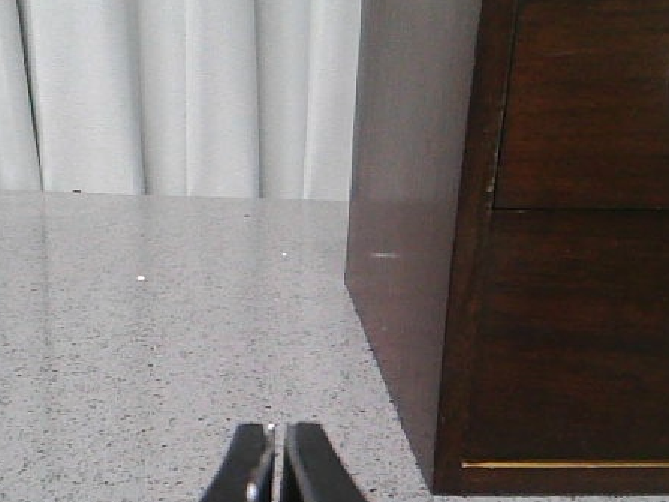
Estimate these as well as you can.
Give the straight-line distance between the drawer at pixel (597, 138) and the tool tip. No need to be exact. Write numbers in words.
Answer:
nineteen centimetres
